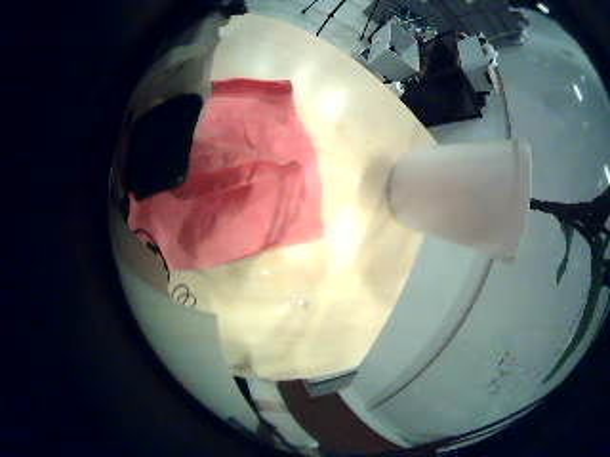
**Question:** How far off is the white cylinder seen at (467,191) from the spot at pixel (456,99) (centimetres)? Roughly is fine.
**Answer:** I'd say 93 centimetres.

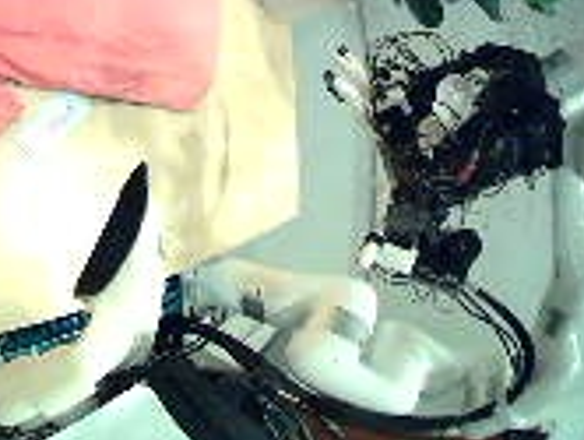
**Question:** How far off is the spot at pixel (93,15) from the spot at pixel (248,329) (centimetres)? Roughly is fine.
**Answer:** I'd say 135 centimetres.

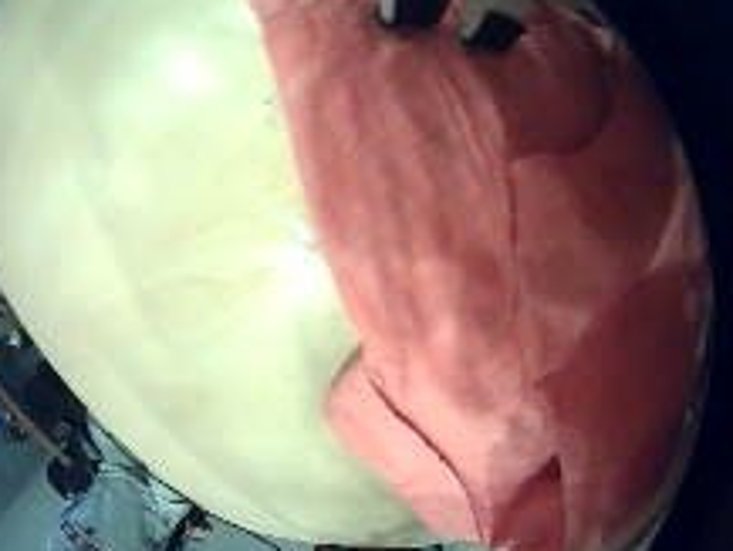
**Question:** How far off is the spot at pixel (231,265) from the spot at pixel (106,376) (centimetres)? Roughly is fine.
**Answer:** I'd say 18 centimetres.

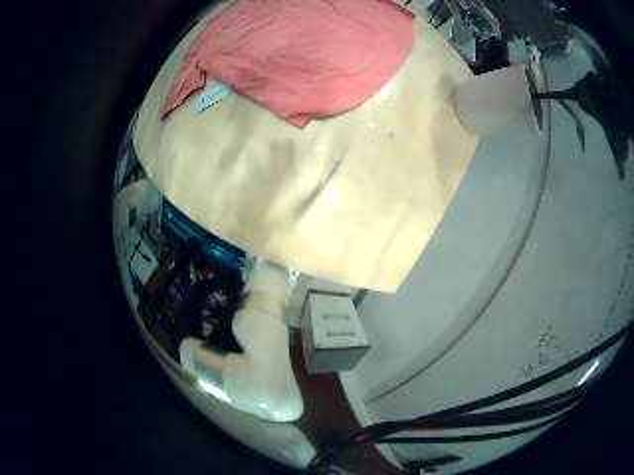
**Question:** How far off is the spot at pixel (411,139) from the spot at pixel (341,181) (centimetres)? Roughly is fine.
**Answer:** I'd say 18 centimetres.

